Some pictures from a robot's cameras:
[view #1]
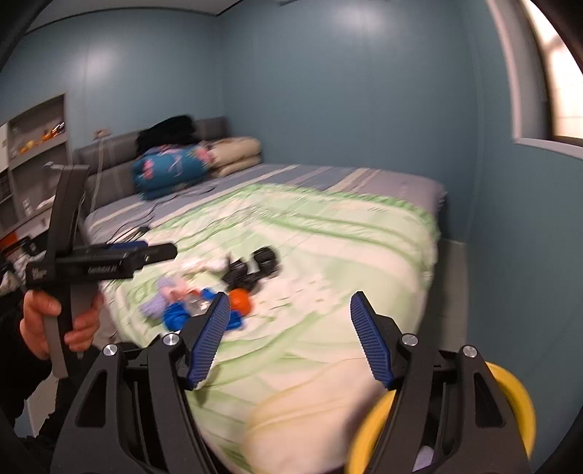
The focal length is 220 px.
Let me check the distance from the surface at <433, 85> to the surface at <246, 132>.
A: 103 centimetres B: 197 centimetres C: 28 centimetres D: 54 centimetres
B: 197 centimetres
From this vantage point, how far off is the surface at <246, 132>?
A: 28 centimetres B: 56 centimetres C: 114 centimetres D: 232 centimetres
D: 232 centimetres
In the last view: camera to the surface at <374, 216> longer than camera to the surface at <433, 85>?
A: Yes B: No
B: No
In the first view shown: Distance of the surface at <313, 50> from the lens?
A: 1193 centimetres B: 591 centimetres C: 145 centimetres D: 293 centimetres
C: 145 centimetres
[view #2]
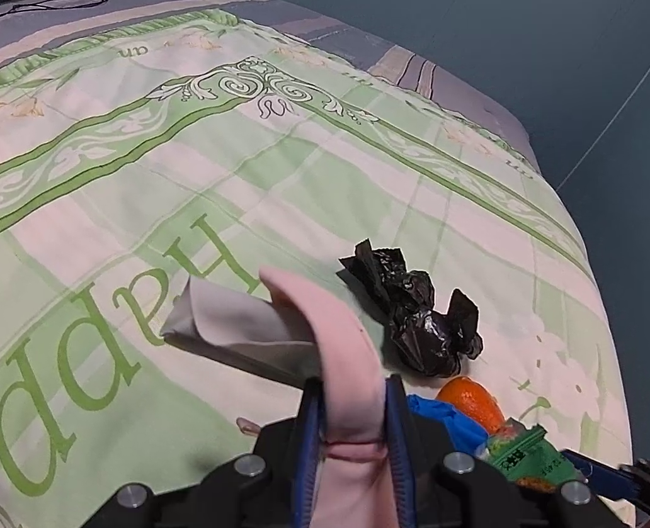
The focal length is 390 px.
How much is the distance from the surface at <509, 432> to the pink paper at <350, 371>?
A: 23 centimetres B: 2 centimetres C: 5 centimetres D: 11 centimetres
D: 11 centimetres
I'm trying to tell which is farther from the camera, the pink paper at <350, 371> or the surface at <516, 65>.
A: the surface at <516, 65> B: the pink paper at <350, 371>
A: the surface at <516, 65>
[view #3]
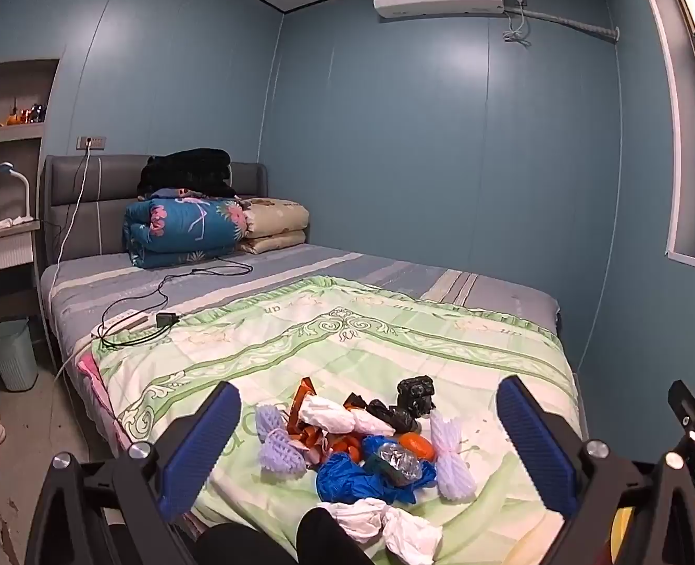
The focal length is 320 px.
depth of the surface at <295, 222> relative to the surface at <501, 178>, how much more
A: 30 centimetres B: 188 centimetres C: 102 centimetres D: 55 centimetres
D: 55 centimetres
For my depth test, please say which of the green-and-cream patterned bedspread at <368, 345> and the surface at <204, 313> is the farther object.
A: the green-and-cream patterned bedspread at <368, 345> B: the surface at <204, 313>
B: the surface at <204, 313>
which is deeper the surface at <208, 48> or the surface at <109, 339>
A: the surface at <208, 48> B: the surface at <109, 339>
A: the surface at <208, 48>
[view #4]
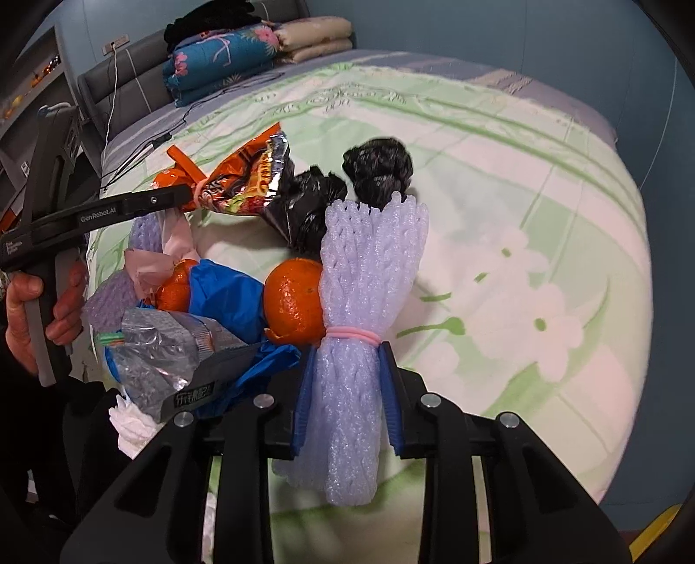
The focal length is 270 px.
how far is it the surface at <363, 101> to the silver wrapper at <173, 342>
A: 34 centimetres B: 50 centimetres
B: 50 centimetres
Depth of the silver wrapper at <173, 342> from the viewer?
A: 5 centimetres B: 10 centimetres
B: 10 centimetres
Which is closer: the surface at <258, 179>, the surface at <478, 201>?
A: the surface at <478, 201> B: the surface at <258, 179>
B: the surface at <258, 179>
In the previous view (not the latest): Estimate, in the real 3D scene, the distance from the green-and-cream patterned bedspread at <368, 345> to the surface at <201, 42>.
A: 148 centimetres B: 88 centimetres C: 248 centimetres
C: 248 centimetres
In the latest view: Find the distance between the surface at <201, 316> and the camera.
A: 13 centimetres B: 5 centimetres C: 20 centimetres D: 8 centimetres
A: 13 centimetres
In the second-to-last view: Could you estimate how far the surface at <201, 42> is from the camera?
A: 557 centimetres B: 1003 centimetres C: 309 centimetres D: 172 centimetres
D: 172 centimetres
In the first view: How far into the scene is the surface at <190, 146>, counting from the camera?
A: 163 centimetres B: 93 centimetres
A: 163 centimetres
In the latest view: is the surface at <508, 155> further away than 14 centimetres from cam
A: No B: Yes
B: Yes
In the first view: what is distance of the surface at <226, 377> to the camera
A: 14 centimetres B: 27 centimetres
B: 27 centimetres
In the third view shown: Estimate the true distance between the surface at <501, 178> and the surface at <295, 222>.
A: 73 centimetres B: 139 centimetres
B: 139 centimetres
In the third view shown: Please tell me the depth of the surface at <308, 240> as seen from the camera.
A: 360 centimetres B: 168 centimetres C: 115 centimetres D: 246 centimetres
D: 246 centimetres
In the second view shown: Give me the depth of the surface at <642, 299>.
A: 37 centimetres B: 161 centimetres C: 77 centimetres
C: 77 centimetres
